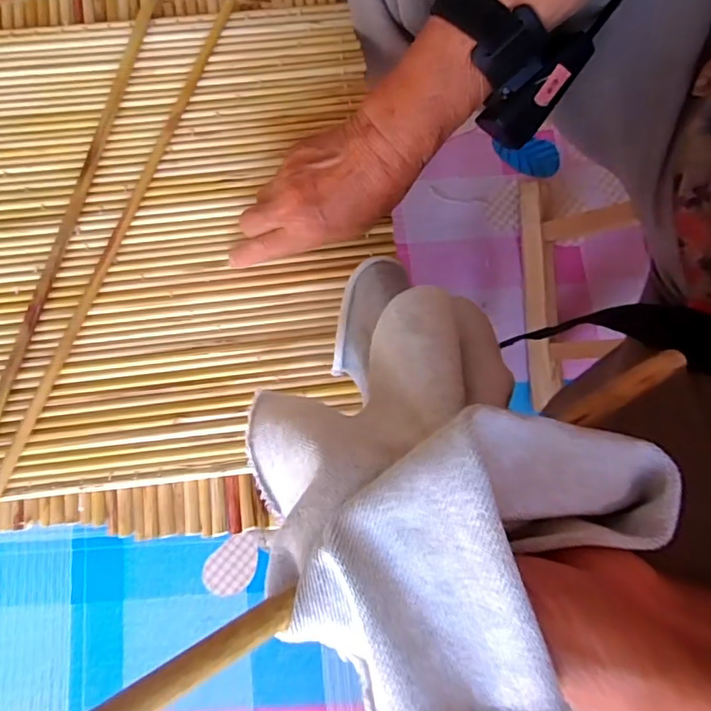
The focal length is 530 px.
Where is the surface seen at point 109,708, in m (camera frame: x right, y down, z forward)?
(-0.077, 0.107, 0.168)

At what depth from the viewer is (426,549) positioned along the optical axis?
184 mm

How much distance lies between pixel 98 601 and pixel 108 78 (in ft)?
1.786

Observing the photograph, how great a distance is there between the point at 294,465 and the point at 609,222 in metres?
0.568

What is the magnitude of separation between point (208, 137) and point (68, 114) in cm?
11.6

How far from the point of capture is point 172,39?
397mm

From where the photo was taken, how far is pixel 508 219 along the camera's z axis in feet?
2.301

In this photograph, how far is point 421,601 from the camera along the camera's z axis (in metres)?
0.189

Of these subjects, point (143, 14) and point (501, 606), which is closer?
point (501, 606)

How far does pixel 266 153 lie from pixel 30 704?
61.5cm

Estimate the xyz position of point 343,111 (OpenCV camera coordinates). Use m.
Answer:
(-0.012, -0.201, 0.419)

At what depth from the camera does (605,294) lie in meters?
0.709

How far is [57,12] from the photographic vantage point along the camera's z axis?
384mm

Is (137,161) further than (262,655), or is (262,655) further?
(262,655)

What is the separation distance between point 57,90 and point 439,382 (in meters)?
0.384

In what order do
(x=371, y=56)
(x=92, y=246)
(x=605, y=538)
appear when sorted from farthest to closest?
(x=371, y=56) → (x=92, y=246) → (x=605, y=538)

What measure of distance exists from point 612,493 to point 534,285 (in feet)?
1.633

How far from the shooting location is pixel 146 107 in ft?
1.276

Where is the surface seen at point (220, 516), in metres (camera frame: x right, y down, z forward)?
(-0.099, 0.110, 0.383)

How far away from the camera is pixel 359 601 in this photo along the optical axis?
0.609 feet

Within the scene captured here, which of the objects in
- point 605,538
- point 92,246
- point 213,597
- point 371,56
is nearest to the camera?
point 605,538

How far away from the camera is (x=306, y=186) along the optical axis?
1.082ft
